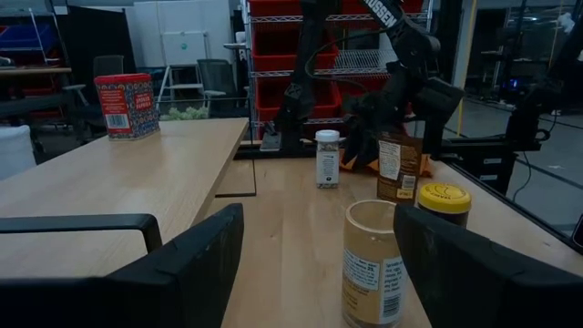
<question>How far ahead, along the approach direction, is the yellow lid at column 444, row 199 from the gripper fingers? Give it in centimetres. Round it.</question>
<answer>Approximately 17 centimetres.</answer>
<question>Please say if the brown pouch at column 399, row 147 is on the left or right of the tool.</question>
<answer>Pretty sure it's right.</answer>
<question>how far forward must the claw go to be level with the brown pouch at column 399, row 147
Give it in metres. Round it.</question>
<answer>Looks like 0.33 metres.</answer>
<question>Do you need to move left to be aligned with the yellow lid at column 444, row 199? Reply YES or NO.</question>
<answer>NO.</answer>
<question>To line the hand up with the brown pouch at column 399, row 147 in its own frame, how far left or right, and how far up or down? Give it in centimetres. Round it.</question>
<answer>Move the gripper 15 centimetres to the right and 7 centimetres down.</answer>
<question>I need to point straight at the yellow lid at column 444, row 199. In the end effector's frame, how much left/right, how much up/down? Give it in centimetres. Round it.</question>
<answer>The sideways and vertical offset from the gripper's axis to the yellow lid at column 444, row 199 is 14 centimetres to the right and 7 centimetres down.</answer>
